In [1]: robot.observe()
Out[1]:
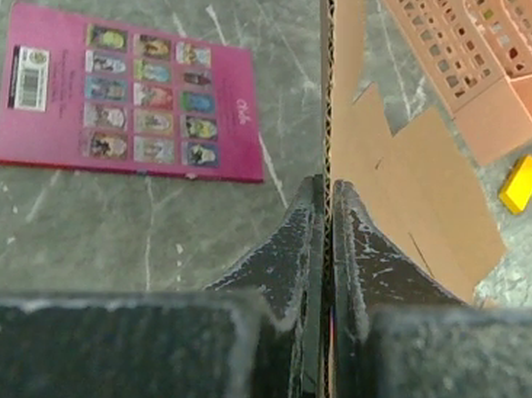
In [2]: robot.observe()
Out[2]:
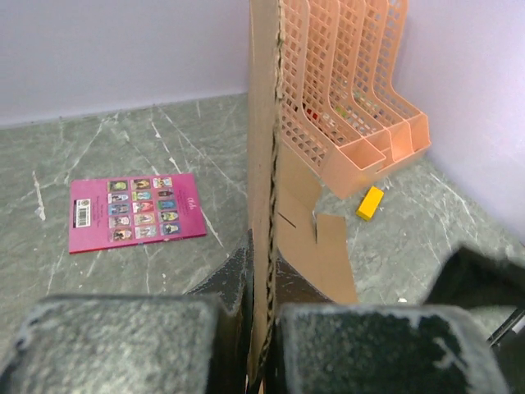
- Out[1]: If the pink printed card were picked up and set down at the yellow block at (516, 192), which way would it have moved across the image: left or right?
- right
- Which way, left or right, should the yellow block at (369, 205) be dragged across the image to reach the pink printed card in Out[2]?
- left
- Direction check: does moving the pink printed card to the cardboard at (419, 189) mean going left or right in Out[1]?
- right
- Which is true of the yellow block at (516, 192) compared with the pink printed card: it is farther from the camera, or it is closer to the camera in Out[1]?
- farther
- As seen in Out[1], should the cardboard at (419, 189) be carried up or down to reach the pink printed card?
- up
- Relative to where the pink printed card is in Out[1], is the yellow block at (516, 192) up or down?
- down
